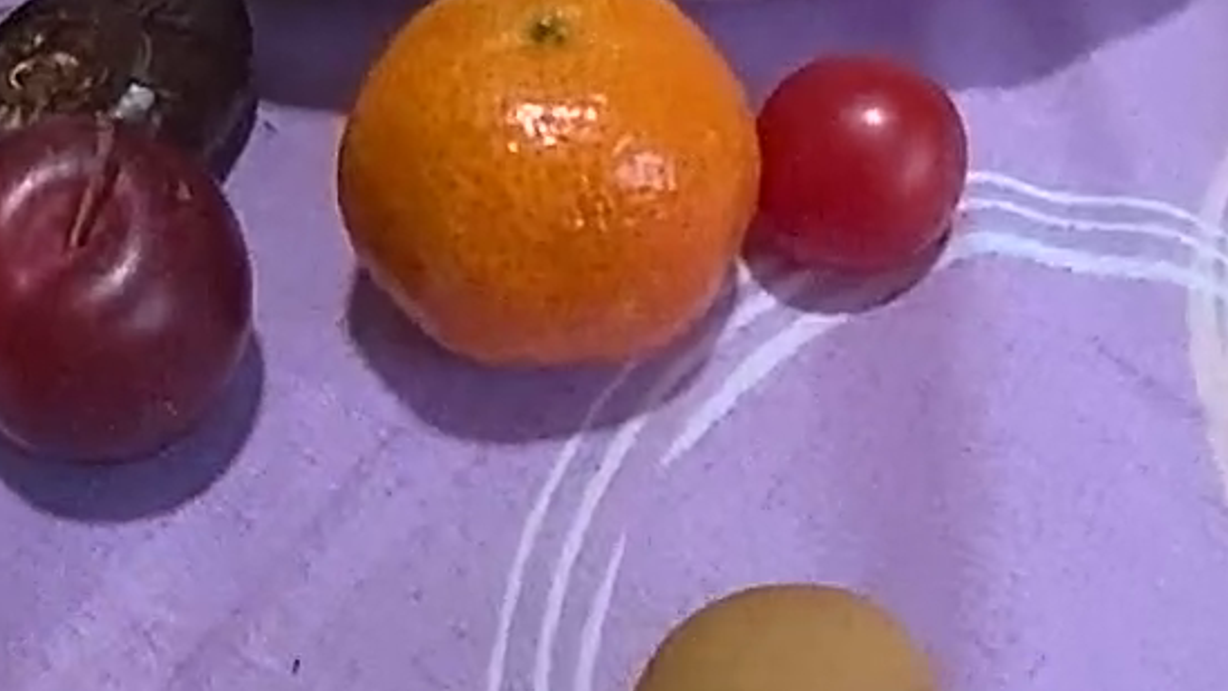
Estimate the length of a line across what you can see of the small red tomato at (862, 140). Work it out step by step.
True size ≈ 2.7 cm
Opposite edges: (857, 274), (866, 57)
Size in the image = √((866 - 857)² + (274 - 57)²) = 217 px
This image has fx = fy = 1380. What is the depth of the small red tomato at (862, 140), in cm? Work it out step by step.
Depth = focal length × true size / size in the image = 1380 × 2.7 / 217 = 17.2 cm
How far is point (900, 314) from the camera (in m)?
0.174
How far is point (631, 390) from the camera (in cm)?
16.7
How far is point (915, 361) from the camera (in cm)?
17.0
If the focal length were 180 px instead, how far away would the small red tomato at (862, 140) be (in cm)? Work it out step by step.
Depth = focal length × true size / size in the image = 180 × 2.7 / 217 = 2.2 cm
